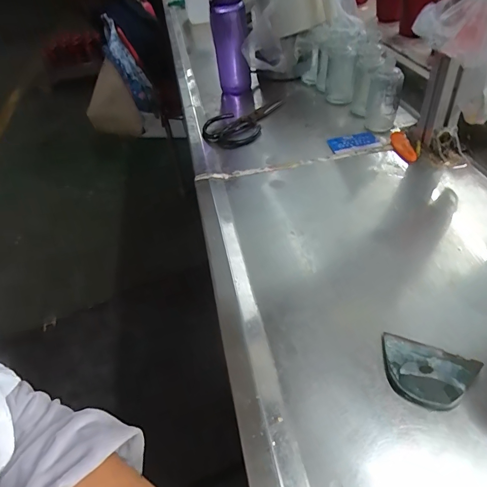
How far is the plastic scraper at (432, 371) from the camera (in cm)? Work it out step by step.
Opposite edges: (382, 336), (482, 368)
True size ≈ 9.5 cm
Apparent size = sqrt((482 - 382)^2 + (368 - 336)^2) = 105 px
Focal length ≈ 370 px
Distance from the camera = focal length * true size / apparent size = 370 * 9.5 / 105 = 33.5 cm
